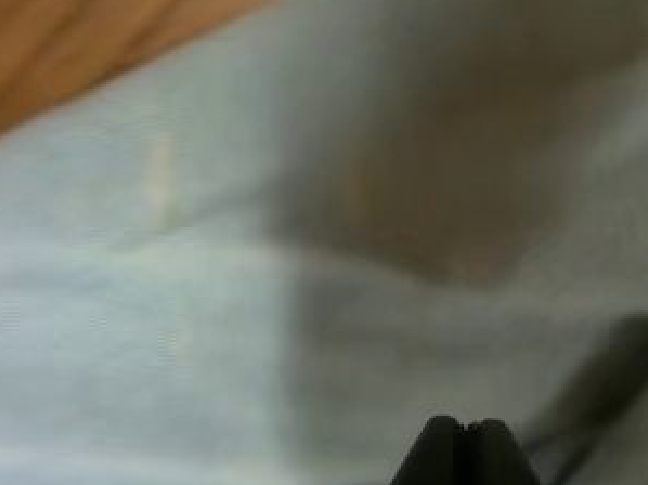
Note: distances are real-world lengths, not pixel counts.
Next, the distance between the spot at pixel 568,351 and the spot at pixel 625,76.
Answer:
50 millimetres
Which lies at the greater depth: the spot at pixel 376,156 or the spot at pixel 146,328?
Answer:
The spot at pixel 146,328
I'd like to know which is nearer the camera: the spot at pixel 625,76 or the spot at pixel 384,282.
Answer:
The spot at pixel 625,76
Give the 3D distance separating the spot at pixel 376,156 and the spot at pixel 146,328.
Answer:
57 millimetres
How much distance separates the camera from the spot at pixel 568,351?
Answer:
122 millimetres
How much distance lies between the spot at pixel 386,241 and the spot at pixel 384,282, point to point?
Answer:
8 millimetres
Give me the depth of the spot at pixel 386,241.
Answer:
124 millimetres
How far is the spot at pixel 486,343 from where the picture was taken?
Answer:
126 millimetres
